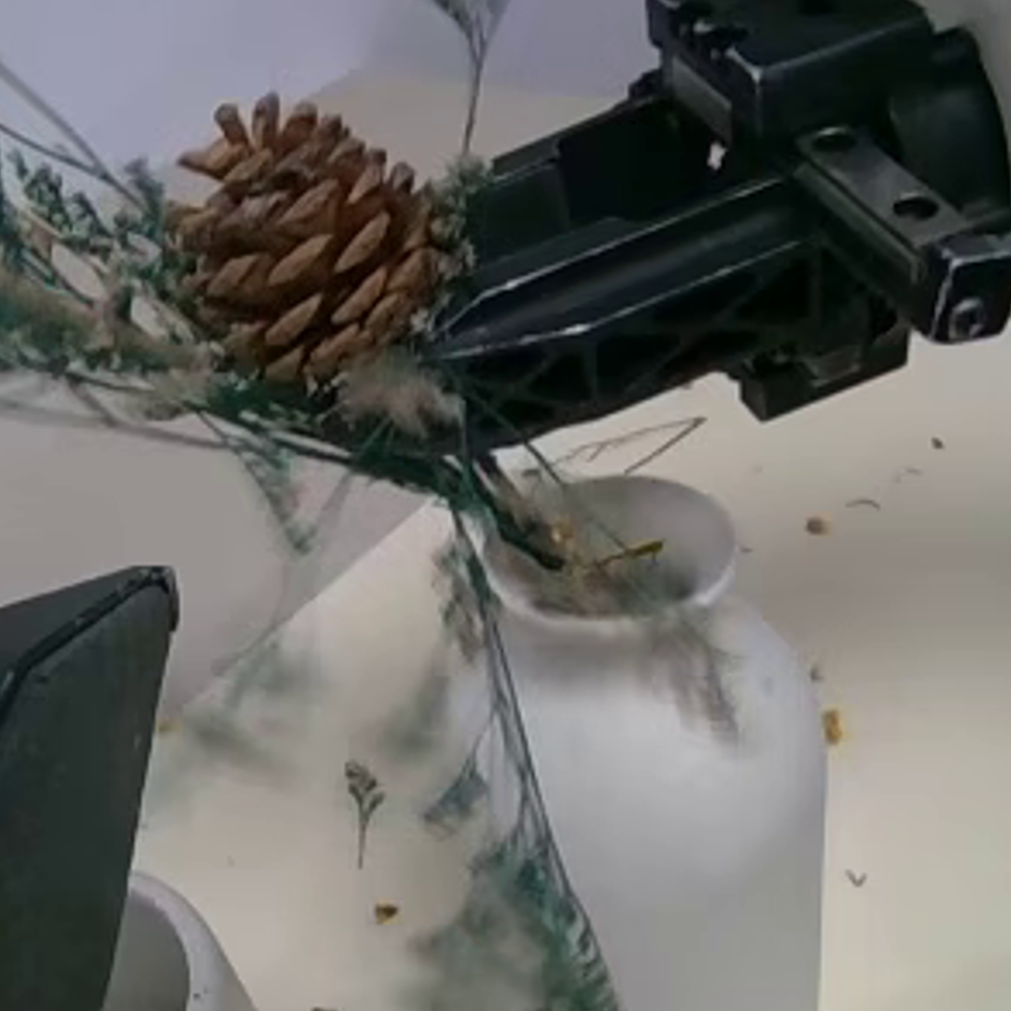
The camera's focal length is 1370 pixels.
The pine cone at column 315, row 250 has a width of 4 centimeters.
